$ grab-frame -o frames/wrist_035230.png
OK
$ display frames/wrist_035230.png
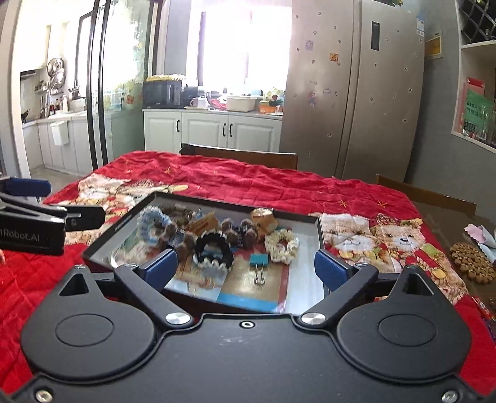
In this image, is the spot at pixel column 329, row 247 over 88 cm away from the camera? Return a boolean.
false
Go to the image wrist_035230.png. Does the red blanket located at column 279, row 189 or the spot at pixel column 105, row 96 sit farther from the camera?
Looks like the spot at pixel column 105, row 96.
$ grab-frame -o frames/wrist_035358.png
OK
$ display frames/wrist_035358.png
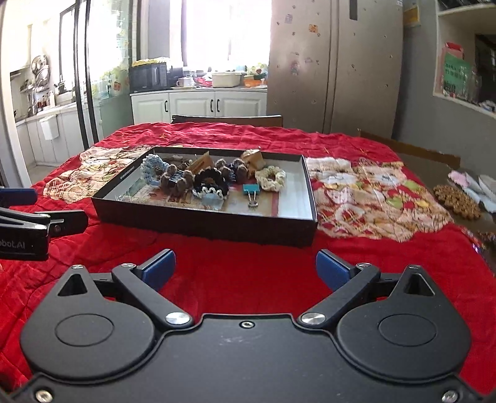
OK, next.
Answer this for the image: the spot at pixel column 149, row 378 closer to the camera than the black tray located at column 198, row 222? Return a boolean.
true
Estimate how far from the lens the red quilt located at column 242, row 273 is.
24.3 cm.
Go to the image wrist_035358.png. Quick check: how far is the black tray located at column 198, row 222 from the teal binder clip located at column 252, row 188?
That's roughly 12.4 cm.
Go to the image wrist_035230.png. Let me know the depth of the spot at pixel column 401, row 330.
Estimated at 4.3 cm.
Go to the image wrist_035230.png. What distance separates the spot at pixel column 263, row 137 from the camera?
Around 185.5 cm.
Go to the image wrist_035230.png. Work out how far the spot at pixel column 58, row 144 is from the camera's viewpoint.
216.4 cm.
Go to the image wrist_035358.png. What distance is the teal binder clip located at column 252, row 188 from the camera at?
Somewhere near 37.3 cm.
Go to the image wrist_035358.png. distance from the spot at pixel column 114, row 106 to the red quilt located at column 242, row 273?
roughly 231.5 cm
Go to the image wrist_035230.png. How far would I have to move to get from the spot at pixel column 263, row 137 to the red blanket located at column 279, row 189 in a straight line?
Around 137.3 cm, point to point.
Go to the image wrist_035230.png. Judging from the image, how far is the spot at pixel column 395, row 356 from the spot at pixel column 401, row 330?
About 1.1 cm, straight-line.
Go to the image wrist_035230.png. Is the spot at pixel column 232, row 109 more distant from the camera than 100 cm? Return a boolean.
true
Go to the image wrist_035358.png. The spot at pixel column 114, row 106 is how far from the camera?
189.6 cm, roughly.
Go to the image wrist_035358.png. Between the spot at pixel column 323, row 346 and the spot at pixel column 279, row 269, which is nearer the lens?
It looks like the spot at pixel column 323, row 346 is nearer.
